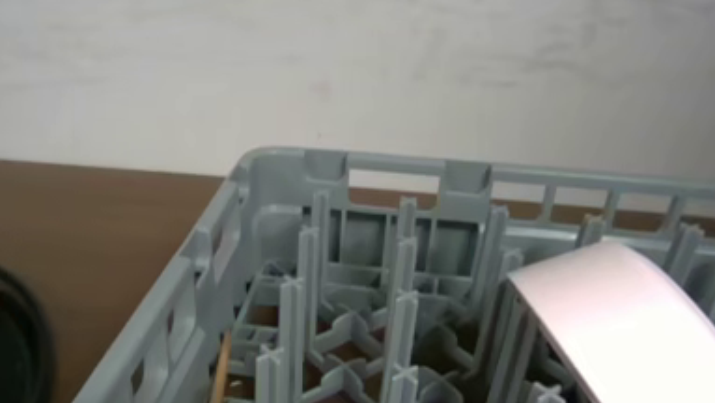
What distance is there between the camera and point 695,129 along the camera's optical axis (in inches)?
24.08

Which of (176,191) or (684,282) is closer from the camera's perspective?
(684,282)

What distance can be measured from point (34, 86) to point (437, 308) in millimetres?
483

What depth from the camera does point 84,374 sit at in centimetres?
34.9

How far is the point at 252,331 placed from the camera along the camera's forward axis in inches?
14.84

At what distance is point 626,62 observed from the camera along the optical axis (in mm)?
589

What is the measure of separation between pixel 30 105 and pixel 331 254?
40.0 cm

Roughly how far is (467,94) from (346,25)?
0.132 m

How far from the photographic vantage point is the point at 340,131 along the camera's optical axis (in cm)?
62.3

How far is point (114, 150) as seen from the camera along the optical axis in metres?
0.640

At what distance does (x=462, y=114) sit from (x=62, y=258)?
391 millimetres

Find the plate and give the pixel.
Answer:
(641, 357)

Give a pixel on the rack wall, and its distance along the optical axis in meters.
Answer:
(146, 383), 0.244 meters

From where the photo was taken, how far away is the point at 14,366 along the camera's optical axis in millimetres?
342

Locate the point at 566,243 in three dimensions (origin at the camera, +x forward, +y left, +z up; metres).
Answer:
(0.436, -0.140, -0.030)

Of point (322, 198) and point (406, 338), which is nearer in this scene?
point (406, 338)

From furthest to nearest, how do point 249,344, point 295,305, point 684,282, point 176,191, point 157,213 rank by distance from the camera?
1. point 176,191
2. point 157,213
3. point 684,282
4. point 249,344
5. point 295,305

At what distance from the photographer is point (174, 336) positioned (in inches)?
10.73

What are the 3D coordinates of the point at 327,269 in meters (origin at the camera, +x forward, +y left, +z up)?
(0.441, 0.023, -0.050)
